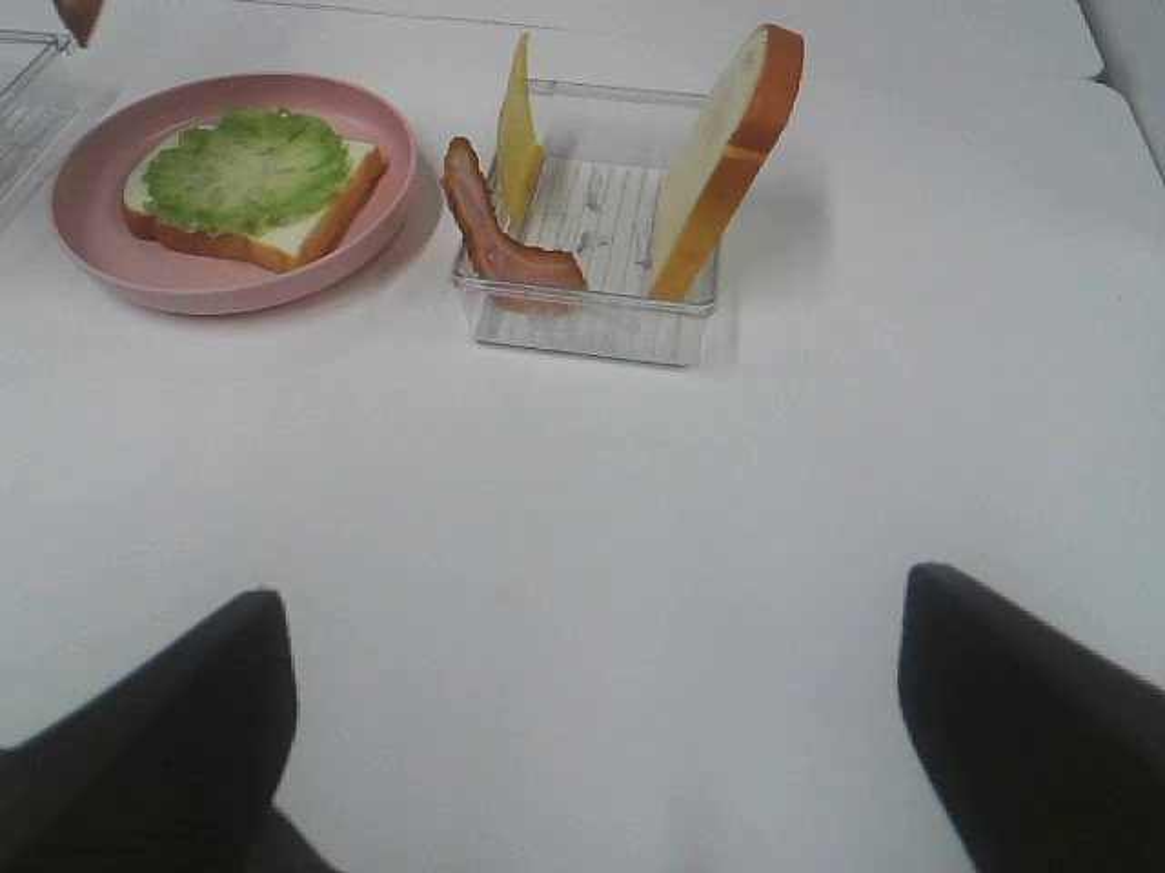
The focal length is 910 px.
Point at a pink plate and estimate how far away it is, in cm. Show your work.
Position in the image: (155, 277)
Edges: (54, 220), (416, 168)
Size in the image = √((416 - 54)² + (220 - 168)²) = 366 px
True size ≈ 19.7 cm
Distance = focal length × true size / size in the image = 910 × 19.7 / 366 = 49.0 cm
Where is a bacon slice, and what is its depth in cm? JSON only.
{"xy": [503, 259], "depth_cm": 46.6}
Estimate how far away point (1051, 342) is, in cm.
48.8
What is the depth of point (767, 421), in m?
0.451
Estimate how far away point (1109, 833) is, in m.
0.078
